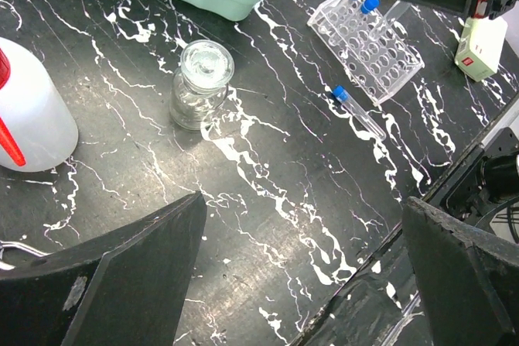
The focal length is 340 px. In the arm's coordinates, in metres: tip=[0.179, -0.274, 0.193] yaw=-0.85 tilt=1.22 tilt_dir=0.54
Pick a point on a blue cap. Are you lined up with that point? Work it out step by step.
Blue cap: at (370, 5)
Spot straight below the gripper: (219, 235)
Gap right in the image ≈ 0.115 m
Gap up in the image ≈ 0.225 m
Image right, in the arm's axes = (cos(yaw), sin(yaw)) = (cos(-0.85), sin(-0.85)) = (0.660, -0.751)
Image up, in the arm's axes = (-sin(yaw), cos(yaw)) = (0.751, 0.660)
Move = gap right × image right + gap up × image up = 0.115 × (0.660, -0.751) + 0.225 × (0.751, 0.660) = (0.245, 0.062) m
Target = tip + move = (0.179, -0.274) + (0.245, 0.062) = (0.424, -0.212) m
Distance to move = √(0.245² + 0.062²) = 0.253 m
Lined up (within 0.02 m)? 0.253 ≥ 0.02, so no
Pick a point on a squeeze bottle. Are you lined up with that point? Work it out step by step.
Squeeze bottle: at (31, 133)
Spot straight below the gripper: (219, 235)
Gap right in the image ≈ -0.131 m
Gap up in the image ≈ 0.047 m
Image right, in the arm's axes = (cos(yaw), sin(yaw)) = (cos(-0.85), sin(-0.85)) = (0.660, -0.751)
Image up, in the arm's axes = (-sin(yaw), cos(yaw)) = (0.751, 0.660)
Move = gap right × image right + gap up × image up = -0.131 × (0.660, -0.751) + 0.047 × (0.751, 0.660) = (-0.051, 0.129) m
Target = tip + move = (0.179, -0.274) + (-0.051, 0.129) = (0.128, -0.145) m
Distance to move = √((-0.051)² + 0.129²) = 0.139 m
Lined up (within 0.02 m)? 0.139 ≥ 0.02, so no
